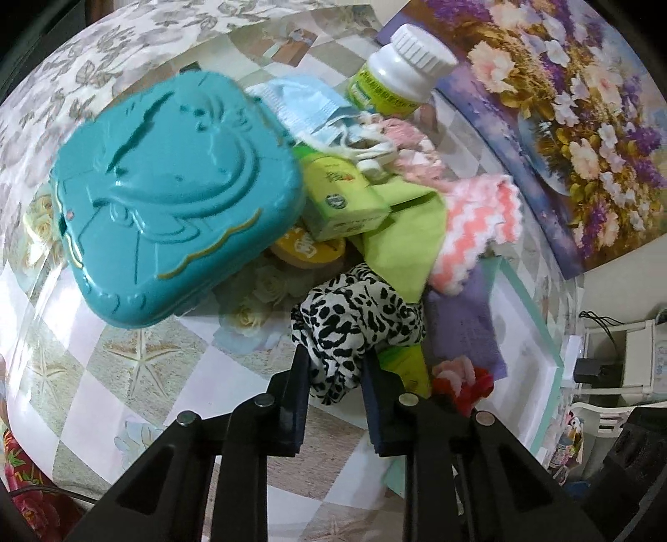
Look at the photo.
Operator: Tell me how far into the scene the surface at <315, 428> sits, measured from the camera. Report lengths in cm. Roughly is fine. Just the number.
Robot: 15
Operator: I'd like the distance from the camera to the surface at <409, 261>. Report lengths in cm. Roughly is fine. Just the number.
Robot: 14
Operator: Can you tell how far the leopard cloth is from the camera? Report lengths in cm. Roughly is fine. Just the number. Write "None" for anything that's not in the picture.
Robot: 11
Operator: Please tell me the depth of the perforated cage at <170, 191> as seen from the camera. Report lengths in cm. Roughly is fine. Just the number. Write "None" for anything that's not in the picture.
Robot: None
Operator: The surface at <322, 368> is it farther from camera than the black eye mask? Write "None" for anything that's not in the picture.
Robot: None
